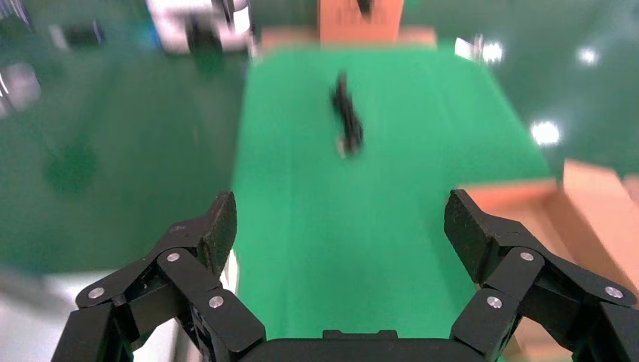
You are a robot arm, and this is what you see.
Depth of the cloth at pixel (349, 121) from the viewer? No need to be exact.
670 mm
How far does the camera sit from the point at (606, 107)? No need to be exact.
724 mm
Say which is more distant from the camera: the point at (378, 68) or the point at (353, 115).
the point at (378, 68)
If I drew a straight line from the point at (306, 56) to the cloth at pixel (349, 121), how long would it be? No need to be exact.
275 mm
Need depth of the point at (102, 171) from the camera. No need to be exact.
605 mm
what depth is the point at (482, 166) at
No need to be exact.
610 mm
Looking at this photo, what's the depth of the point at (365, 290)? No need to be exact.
466 mm
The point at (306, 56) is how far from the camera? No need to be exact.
836 mm
